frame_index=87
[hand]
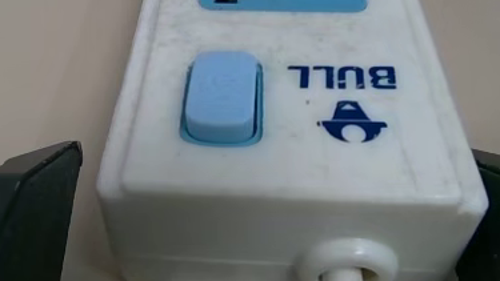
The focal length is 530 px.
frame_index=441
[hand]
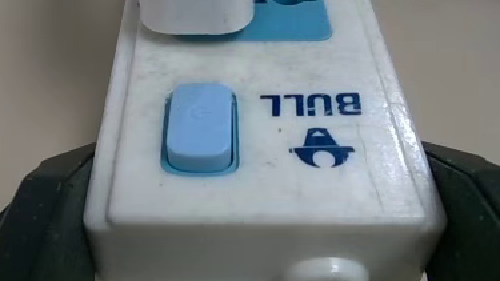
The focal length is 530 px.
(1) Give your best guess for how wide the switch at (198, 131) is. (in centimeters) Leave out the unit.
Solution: 1.1
